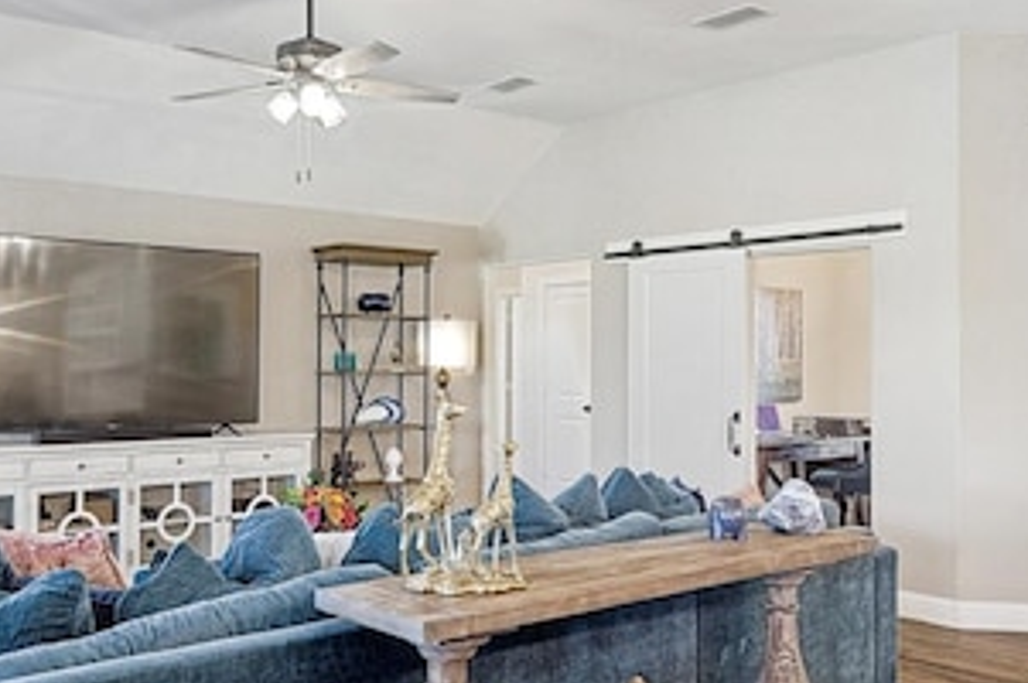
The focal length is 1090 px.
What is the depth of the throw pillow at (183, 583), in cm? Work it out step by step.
Opposite edges: (115, 618), (237, 584)
Actual size ≈ 30.3 cm
Apparent size = √((237 - 115)² + (618 - 584)²) = 127 px
Distance = focal length · actual size / apparent size = 1090 · 30.3 / 127 = 260.1 cm
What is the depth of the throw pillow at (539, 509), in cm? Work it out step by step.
Opposite edges: (522, 478), (522, 543)
Actual size ≈ 20.7 cm
Apparent size = 543 - 478 = 65 px
Distance = focal length · actual size / apparent size = 1090 · 20.7 / 65 = 347.1 cm
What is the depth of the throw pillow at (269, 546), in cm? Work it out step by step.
Opposite edges: (218, 562), (320, 562)
Actual size ≈ 26.9 cm
Apparent size = 320 - 218 = 102 px
Distance = focal length · actual size / apparent size = 1090 · 26.9 / 102 = 287.5 cm
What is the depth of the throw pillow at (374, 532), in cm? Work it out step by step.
Opposite edges: (386, 502), (386, 571)
Actual size ≈ 18.9 cm
Apparent size = 571 - 502 = 69 px
Distance = focal length · actual size / apparent size = 1090 · 18.9 / 69 = 298.6 cm
